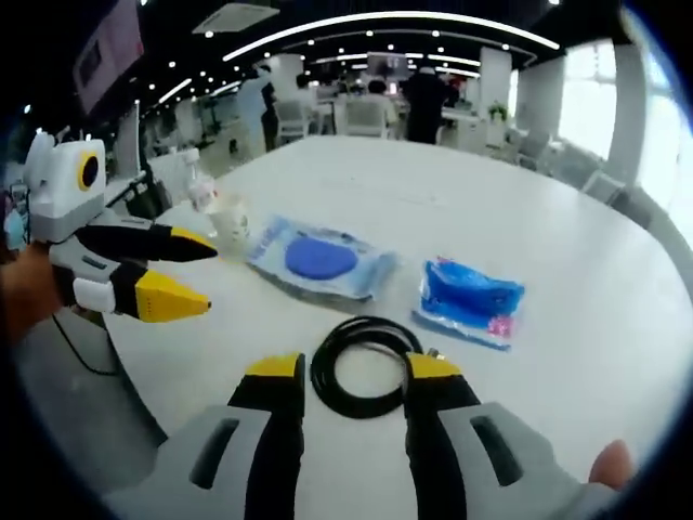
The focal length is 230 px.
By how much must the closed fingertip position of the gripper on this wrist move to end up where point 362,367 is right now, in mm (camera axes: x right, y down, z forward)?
(0, 57, 85)

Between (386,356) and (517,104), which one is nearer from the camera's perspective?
(386,356)

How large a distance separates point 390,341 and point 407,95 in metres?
2.776

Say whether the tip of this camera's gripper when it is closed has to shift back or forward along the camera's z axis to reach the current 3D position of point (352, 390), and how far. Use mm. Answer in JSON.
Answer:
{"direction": "forward", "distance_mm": 66}

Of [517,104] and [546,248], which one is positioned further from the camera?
[517,104]

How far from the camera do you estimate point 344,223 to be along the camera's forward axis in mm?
414

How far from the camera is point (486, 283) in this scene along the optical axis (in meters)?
0.269

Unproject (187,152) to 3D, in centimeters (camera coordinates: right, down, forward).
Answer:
(-29.4, -18.7, 30.6)

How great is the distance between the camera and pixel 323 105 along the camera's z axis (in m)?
3.070

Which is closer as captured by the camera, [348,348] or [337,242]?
[348,348]

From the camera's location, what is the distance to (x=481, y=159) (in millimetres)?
764

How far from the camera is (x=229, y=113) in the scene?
410.1cm

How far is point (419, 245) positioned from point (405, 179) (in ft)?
0.940

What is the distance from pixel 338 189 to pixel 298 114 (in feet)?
8.679

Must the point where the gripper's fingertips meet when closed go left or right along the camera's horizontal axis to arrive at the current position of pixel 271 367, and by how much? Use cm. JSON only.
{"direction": "left", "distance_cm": 4.8}

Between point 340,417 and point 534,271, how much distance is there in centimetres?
36.0

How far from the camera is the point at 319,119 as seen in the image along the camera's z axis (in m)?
3.000

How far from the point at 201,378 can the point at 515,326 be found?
382 millimetres

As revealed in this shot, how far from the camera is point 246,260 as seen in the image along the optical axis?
13.66 inches

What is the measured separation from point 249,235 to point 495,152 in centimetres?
326.3

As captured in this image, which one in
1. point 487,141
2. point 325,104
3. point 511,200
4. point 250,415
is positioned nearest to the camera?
point 250,415

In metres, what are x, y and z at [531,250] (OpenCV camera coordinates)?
(0.336, -0.010, 0.333)

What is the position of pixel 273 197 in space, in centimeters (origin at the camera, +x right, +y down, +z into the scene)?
(-18.7, -14.1, 52.0)

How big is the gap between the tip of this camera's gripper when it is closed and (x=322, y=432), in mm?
114

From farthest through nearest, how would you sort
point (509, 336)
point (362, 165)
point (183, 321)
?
point (362, 165) → point (183, 321) → point (509, 336)

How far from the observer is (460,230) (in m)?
0.386

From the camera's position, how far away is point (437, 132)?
2.352 m
